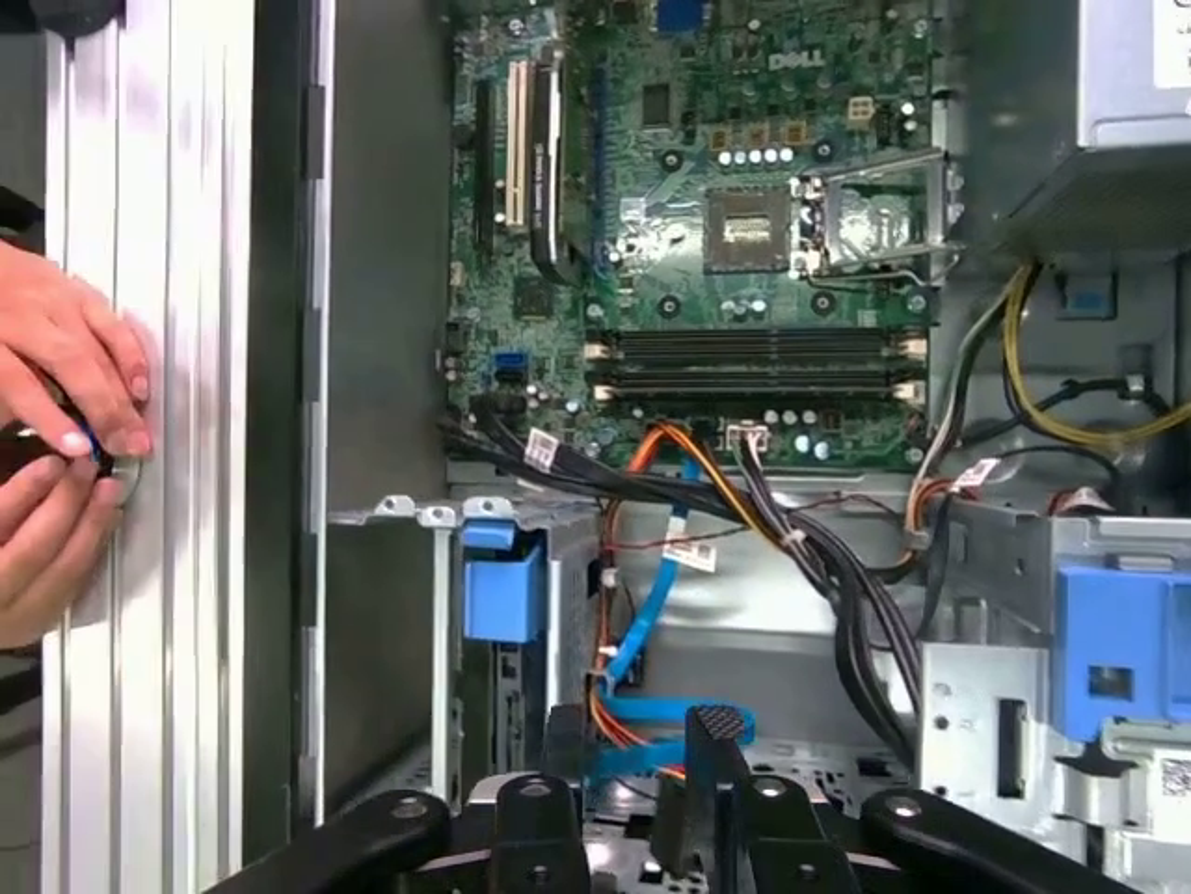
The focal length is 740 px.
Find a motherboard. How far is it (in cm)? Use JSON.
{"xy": [696, 187], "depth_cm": 37.4}
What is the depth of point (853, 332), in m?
0.349
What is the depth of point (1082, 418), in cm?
34.3
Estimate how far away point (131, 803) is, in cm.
46.6
